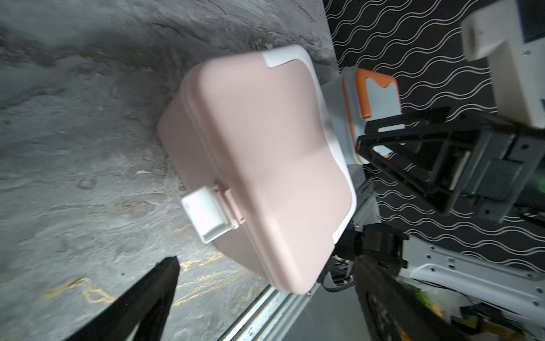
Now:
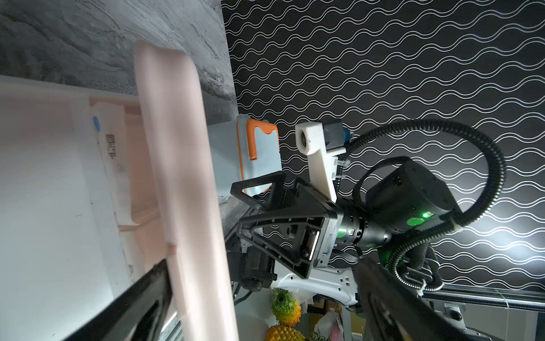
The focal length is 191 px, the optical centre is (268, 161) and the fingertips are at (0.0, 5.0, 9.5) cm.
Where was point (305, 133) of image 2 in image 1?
[472, 21]
